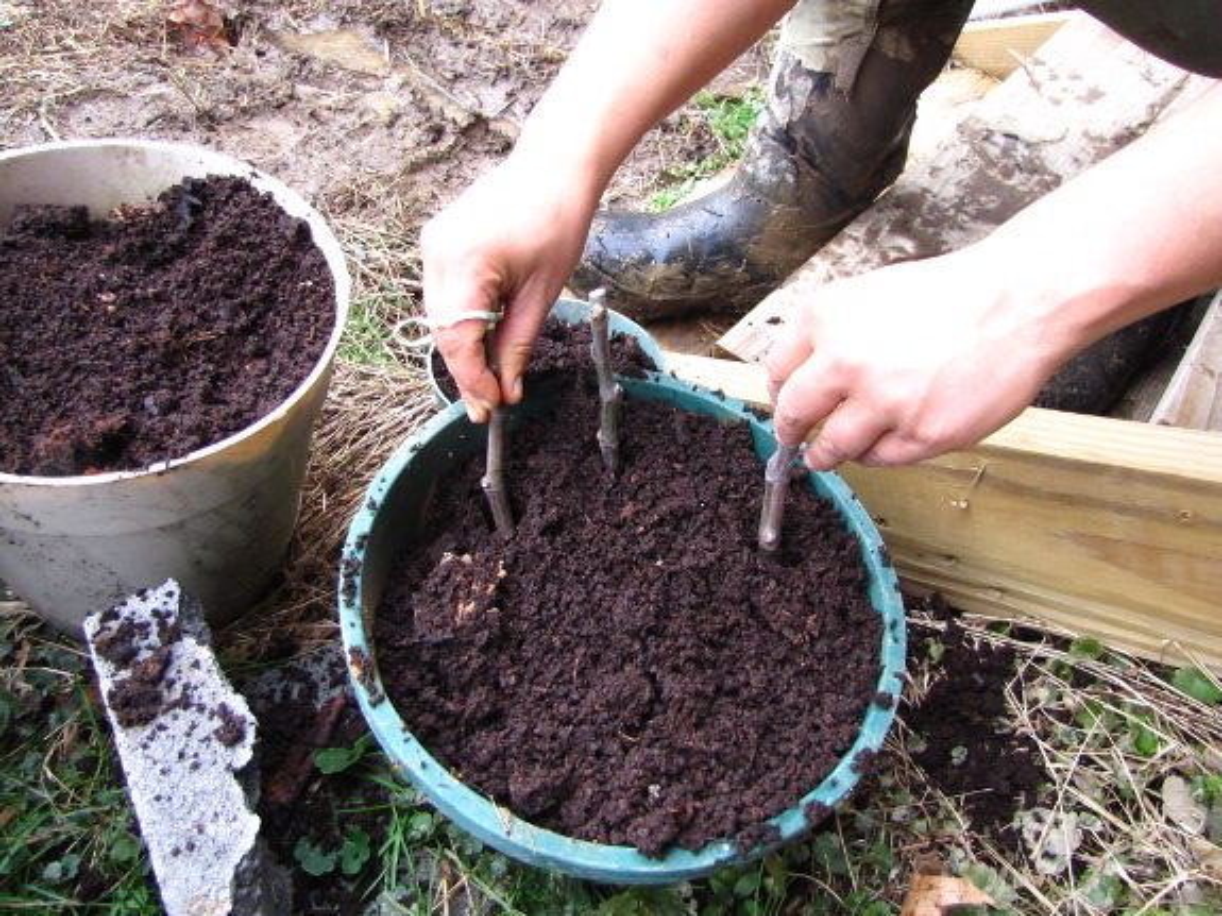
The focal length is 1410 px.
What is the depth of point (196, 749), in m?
0.76
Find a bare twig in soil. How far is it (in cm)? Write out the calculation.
Location: (496, 458)
Opposite edges: (489, 328), (500, 532)
Size in pixels = √((500 − 489)² + (532 − 328)²) = 204 px
Real size ≈ 11.0 cm
Distance = focal length × real size ÷ size in pixels = 1410 × 11.0 ÷ 204 = 76.0 cm
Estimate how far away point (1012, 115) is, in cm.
112.5
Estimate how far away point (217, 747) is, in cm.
76.2
